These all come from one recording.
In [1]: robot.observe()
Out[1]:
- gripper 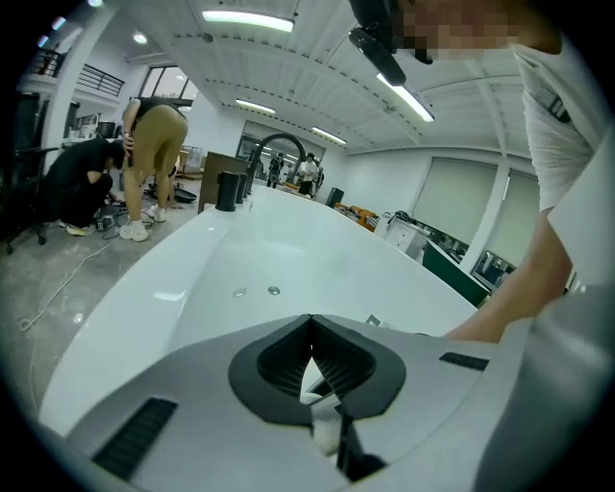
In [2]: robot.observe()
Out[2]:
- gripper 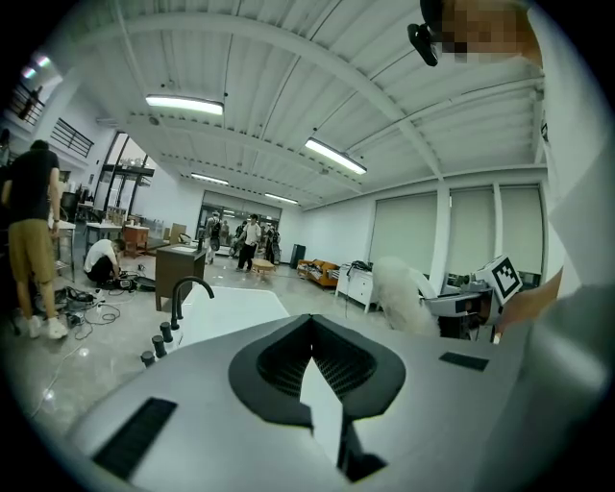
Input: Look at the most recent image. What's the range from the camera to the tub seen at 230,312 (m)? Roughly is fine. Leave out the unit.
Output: 0.9
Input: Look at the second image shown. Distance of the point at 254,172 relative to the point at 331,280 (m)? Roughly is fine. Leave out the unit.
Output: 3.6
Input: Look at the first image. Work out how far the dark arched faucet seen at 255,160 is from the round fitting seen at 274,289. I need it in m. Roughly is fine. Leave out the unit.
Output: 0.6
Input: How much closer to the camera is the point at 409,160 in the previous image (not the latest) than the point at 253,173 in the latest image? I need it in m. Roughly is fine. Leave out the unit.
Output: 0.9
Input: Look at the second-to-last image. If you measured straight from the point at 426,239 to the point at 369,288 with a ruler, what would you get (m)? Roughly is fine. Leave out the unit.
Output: 2.7
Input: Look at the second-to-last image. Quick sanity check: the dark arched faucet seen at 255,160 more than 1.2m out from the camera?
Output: no
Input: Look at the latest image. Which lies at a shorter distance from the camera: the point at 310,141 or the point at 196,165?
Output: point at 310,141
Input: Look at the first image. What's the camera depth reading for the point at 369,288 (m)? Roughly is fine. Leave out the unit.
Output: 0.7
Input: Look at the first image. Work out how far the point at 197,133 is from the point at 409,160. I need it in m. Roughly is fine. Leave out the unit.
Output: 6.8
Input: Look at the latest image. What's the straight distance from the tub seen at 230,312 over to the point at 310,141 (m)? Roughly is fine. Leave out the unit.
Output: 2.2
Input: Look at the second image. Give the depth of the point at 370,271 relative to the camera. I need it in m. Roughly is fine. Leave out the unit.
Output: 2.7
